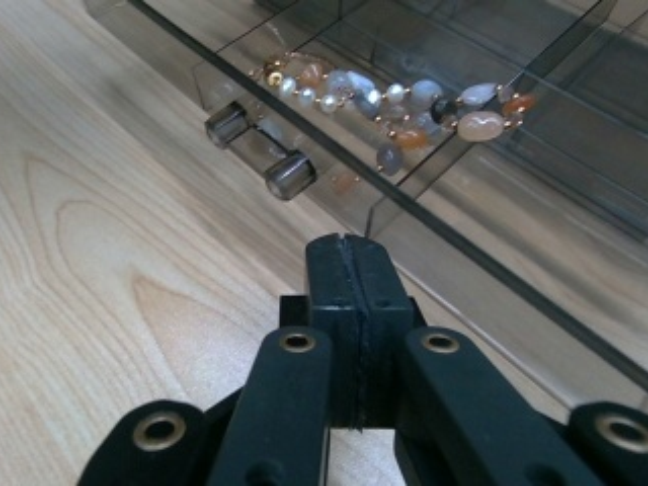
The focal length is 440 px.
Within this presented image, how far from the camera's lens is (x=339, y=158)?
10.4 centimetres

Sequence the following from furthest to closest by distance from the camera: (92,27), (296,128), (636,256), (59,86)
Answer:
(92,27)
(59,86)
(636,256)
(296,128)

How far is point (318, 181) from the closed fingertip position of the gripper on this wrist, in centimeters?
2.4

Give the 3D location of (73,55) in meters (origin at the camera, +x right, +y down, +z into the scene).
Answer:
(-0.114, -0.086, 0.194)

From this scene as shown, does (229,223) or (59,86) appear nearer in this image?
(229,223)

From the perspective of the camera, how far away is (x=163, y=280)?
13.5 cm

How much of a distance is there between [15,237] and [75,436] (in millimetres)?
70

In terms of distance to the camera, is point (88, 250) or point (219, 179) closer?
point (88, 250)

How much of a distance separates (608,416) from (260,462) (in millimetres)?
44

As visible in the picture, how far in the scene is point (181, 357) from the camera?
0.122 meters

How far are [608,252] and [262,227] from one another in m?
0.121

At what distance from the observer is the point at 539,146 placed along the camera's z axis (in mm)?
172

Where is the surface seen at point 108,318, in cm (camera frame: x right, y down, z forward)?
(-6.3, 2.2, 12.6)

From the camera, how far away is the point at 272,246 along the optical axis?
0.478 feet

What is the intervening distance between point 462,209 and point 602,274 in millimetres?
50

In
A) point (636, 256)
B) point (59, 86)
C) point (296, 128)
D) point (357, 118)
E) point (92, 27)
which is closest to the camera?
point (296, 128)

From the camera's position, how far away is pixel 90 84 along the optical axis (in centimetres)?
18.4

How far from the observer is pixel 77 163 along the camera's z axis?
0.518 ft

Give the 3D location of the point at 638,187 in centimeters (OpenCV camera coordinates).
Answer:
(11.5, -2.0, 16.6)

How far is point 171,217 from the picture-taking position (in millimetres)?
148

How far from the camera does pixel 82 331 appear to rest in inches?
4.84

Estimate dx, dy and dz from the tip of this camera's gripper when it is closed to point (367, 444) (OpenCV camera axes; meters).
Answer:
(0.008, 0.045, 0.000)

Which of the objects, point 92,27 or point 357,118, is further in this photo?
point 92,27

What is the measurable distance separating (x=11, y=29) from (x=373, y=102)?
0.187 m

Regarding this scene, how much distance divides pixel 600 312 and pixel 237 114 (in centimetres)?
12.8

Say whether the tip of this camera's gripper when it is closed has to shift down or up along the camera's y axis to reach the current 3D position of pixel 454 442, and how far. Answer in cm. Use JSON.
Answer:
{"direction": "down", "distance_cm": 1.8}

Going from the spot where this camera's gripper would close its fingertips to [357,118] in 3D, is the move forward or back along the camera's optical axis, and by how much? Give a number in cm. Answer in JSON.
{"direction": "forward", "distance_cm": 2.1}
